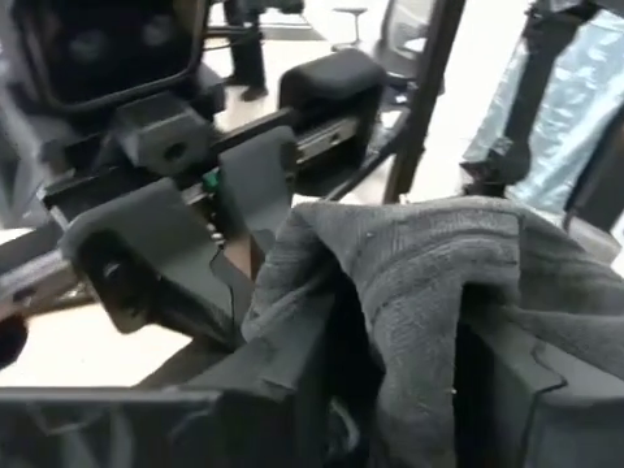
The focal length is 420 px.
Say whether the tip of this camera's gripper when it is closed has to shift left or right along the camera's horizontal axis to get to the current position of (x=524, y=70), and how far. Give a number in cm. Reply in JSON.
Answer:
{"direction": "right", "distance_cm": 32.4}

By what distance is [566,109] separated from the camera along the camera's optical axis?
7.532 feet

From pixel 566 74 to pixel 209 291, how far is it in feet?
8.832

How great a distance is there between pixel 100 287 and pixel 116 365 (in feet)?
1.602

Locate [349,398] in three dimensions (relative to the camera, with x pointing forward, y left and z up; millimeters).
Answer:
(97, -9, -38)

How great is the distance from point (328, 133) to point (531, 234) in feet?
0.372

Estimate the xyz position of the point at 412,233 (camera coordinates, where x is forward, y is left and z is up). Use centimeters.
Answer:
(8.0, -1.9, 0.0)

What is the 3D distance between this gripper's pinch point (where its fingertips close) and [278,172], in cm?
7.5

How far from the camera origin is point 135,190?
0.144 metres

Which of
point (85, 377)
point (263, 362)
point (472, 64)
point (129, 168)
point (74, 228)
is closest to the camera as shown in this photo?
point (263, 362)

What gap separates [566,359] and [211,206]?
0.428 feet

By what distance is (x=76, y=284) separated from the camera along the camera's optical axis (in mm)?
143

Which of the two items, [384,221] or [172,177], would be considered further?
[172,177]

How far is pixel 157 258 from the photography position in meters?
0.133

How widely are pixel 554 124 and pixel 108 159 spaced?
2.766m

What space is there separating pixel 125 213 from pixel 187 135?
35mm

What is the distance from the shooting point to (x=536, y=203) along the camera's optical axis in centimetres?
270.0

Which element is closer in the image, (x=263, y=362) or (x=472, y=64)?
(x=263, y=362)

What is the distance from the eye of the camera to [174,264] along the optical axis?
0.444ft

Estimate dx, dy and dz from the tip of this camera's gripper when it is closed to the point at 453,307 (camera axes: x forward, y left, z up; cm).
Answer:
(-3.1, -0.6, 0.6)

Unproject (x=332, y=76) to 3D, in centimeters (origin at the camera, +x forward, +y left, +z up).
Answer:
(17.6, -0.9, 6.6)

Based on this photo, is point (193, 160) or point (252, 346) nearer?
point (252, 346)

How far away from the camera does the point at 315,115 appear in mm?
185

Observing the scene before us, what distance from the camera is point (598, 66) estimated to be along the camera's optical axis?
6.849 ft

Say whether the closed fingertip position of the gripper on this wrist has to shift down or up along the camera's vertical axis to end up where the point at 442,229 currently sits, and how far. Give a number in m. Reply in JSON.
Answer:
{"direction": "up", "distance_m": 0.021}

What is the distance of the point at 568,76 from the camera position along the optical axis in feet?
7.235

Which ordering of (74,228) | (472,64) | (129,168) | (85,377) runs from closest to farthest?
(74,228)
(129,168)
(85,377)
(472,64)
